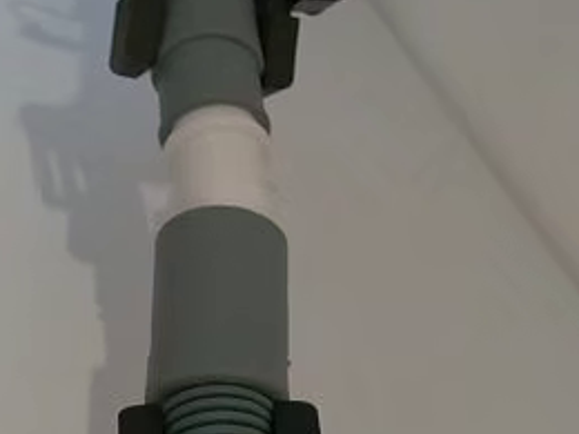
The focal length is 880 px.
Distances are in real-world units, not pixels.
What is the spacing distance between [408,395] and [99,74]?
0.216m

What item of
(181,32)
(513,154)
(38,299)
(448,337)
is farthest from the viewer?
(513,154)

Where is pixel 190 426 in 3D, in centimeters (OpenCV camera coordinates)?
(-1.8, 3.8, 15.7)

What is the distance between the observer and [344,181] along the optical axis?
1.692ft

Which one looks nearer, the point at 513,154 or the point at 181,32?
the point at 181,32

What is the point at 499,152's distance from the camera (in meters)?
0.640

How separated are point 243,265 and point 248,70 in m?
0.056

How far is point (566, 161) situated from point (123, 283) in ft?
1.176

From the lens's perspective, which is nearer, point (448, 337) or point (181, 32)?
point (181, 32)

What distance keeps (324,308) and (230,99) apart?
0.231 meters

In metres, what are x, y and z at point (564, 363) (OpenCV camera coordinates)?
(0.146, 0.080, 0.482)

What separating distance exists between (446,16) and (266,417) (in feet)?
1.900

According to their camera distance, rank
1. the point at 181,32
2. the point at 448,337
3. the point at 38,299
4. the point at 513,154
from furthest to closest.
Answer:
the point at 513,154, the point at 448,337, the point at 38,299, the point at 181,32

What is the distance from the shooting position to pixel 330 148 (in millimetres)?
539

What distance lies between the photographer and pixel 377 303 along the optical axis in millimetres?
441

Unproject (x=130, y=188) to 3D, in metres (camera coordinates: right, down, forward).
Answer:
(-0.070, -0.013, 0.384)

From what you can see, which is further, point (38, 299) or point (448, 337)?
point (448, 337)

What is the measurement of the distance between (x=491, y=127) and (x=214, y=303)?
510mm

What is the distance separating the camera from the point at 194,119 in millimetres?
197

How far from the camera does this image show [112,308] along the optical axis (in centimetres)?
32.5

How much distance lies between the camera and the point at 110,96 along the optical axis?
16.89 inches

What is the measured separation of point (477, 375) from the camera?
0.436 metres

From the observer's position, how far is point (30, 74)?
412 millimetres
